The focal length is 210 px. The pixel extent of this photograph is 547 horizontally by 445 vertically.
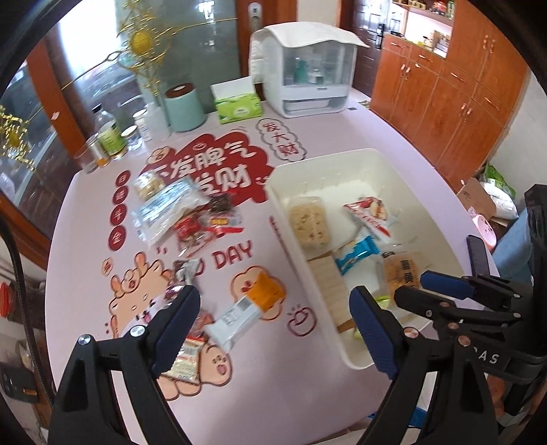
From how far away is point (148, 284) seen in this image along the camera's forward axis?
318mm

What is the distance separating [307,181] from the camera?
0.38 metres

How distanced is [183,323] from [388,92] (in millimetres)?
2374

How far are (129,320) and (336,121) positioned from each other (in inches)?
28.51

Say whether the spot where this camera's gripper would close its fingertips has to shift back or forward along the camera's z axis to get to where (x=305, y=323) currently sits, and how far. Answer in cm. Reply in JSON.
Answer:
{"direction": "forward", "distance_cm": 15.9}

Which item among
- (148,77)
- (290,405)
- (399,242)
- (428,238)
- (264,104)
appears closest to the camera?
(290,405)

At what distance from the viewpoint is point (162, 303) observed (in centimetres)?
30.3

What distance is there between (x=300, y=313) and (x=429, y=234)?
258 mm

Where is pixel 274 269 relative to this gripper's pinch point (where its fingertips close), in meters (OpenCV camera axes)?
(0.003, 0.026, 0.204)

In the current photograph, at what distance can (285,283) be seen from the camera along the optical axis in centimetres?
32.2

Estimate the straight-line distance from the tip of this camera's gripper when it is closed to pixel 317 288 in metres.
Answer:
0.12

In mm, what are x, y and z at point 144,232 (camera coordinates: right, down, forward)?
(-234, 2, 336)

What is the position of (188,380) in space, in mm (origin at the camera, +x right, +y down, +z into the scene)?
(-122, 214, 231)

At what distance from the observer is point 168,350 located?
73 mm

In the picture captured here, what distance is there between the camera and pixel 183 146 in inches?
20.12

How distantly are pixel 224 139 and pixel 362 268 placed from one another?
1.511 feet

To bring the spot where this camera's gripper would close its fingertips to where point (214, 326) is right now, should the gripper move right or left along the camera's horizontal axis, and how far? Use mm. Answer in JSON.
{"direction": "left", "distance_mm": 82}

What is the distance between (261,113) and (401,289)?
0.60 meters

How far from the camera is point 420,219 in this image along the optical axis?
0.30 meters

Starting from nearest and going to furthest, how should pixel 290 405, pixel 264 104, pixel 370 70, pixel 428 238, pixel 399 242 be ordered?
pixel 290 405 → pixel 428 238 → pixel 399 242 → pixel 264 104 → pixel 370 70

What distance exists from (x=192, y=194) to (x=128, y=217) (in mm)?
186

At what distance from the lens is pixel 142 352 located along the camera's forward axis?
0.06 m

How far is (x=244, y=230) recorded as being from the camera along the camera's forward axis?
372mm

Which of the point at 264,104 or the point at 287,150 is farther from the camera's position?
the point at 264,104

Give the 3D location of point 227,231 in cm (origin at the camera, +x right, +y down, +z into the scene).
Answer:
(-8.0, -0.1, 37.0)

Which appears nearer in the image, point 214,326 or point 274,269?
point 214,326

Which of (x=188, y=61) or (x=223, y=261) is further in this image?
(x=188, y=61)
